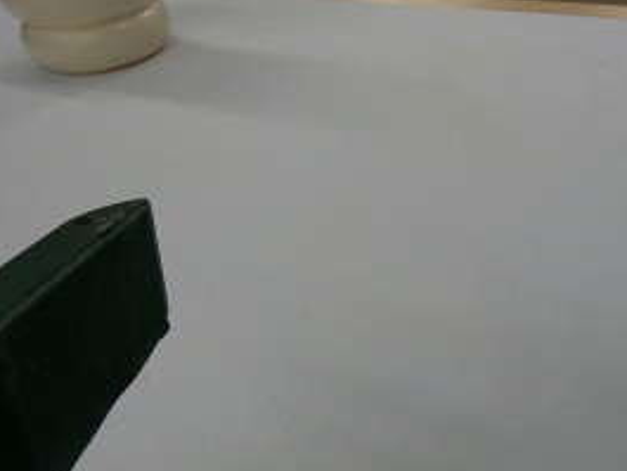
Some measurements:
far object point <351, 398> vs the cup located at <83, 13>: cup located at <83, 13>
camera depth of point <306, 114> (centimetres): 30
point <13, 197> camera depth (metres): 0.27
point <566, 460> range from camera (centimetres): 13
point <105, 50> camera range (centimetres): 38
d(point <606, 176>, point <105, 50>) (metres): 0.34
